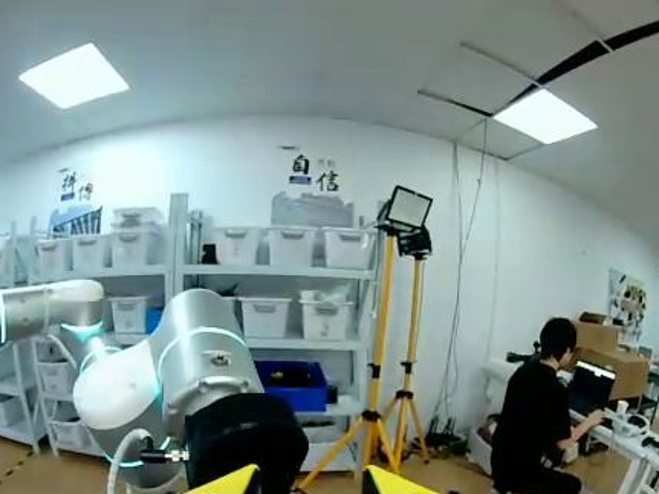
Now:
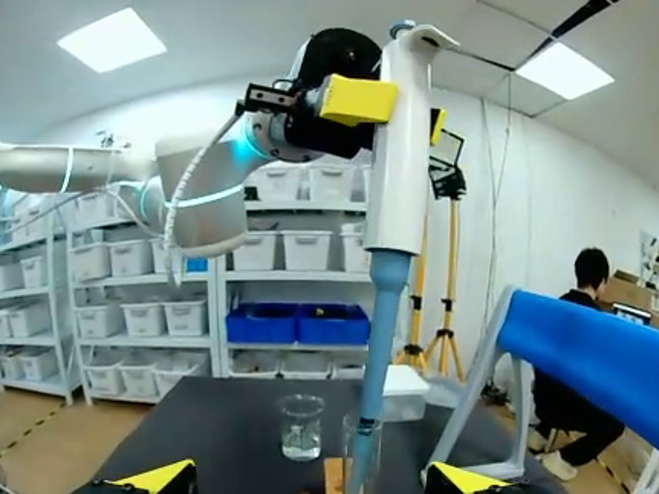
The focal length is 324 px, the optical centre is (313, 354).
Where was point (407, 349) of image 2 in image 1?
[365, 415]
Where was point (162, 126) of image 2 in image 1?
[127, 168]
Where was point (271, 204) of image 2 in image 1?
[229, 268]
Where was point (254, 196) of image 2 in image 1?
[213, 257]
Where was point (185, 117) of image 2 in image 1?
[148, 158]
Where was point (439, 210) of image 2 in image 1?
[403, 268]
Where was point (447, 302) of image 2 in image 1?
[407, 364]
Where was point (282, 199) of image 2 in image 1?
[240, 263]
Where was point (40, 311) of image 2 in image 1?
[4, 358]
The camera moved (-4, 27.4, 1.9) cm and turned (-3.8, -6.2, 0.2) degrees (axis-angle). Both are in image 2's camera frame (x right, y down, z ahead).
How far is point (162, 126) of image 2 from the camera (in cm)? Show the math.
Match in image 1: (127, 168)
Lens distortion: too large to triangulate
Depth ≈ 195.9 cm
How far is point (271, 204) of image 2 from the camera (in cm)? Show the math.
Match in image 1: (229, 268)
Lens distortion: too large to triangulate
Depth ≈ 170.5 cm
